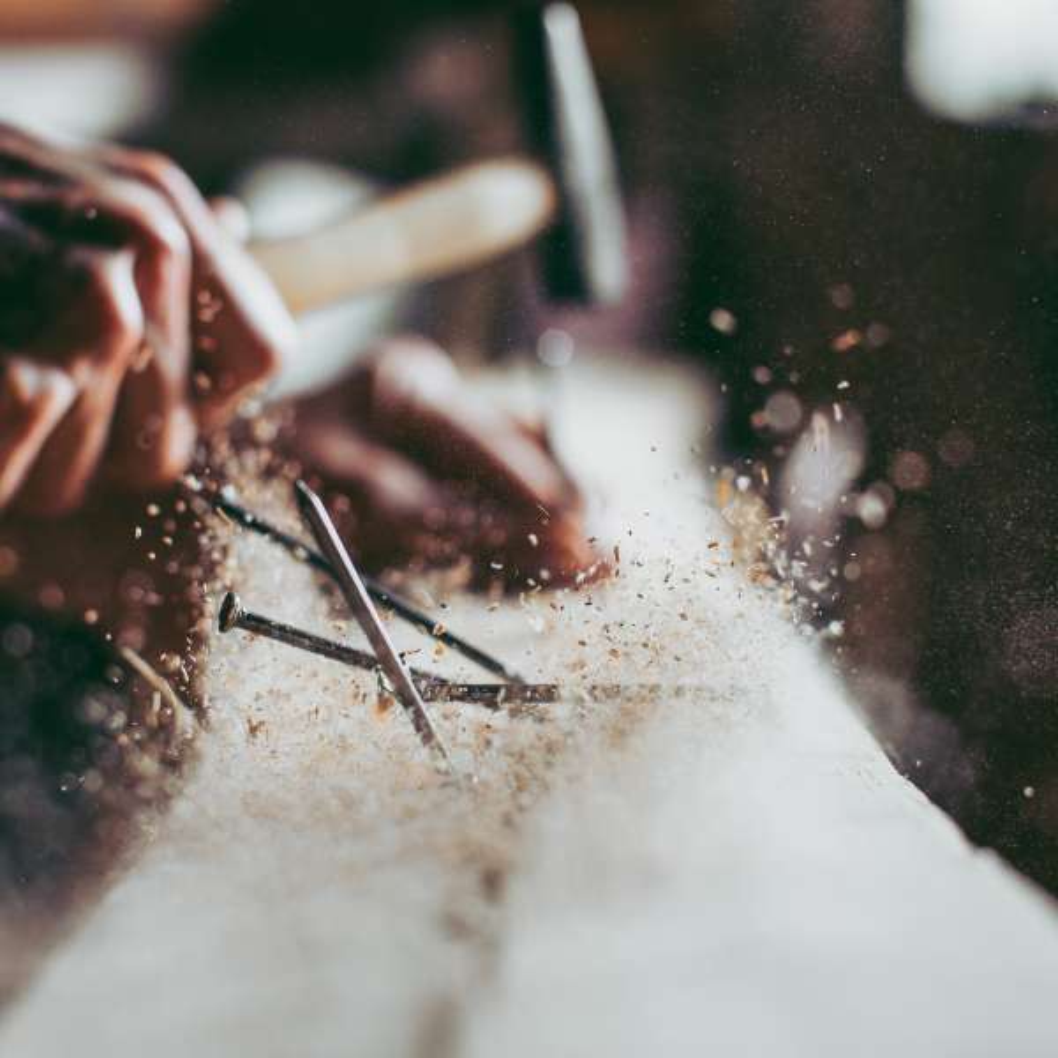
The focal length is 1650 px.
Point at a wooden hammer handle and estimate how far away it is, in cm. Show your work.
Location: (413, 233)
Edge pixels: (272, 279), (554, 187)
Size in the image = sqrt((554 - 272)^2 + (279 - 187)^2) = 297 px
Physical size ≈ 10.0 cm
Depth = focal length * physical size / size in the image = 1650 * 10.0 / 297 = 55.6 cm
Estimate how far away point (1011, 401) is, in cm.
49.6
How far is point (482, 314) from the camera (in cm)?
62.2
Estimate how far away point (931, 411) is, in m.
0.495
